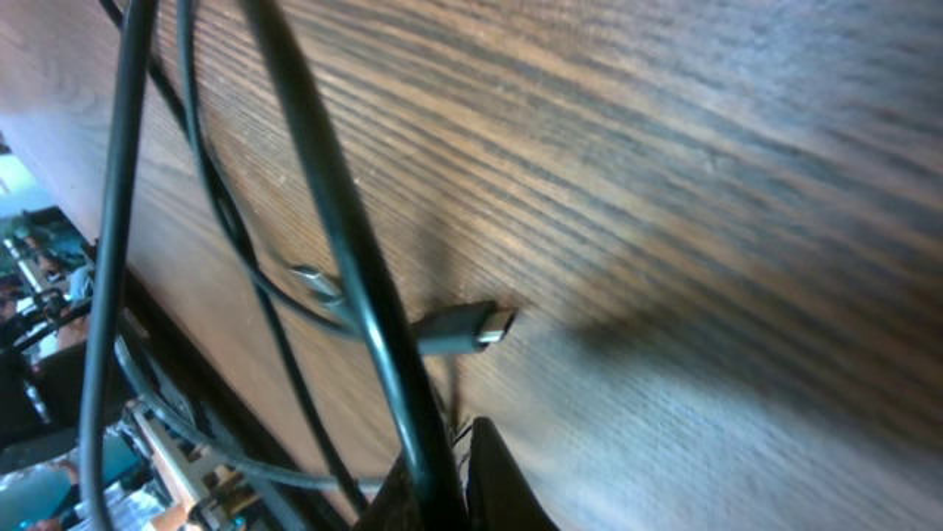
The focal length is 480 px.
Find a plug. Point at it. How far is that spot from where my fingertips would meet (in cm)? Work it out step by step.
Where the fingertips would meet: pixel (466, 438), depth ~ 9.5 cm
Plug: pixel (457, 331), depth ~ 12.0 cm
Ahead = object depth - fingertip depth = 12.0 - 9.5 = 2.5 cm
Right of the fingertips ~ -0.2 cm
Down from the fingertips ~ -1.8 cm
Straight-line distance = sqrt(ahead**2 + right**2 + down**2) = sqrt(2.5**2 + (-0.2)**2 + (-1.8)**2) = 3.1 cm
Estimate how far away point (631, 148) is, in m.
0.075
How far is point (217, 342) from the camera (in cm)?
32.6
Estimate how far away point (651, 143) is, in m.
0.073
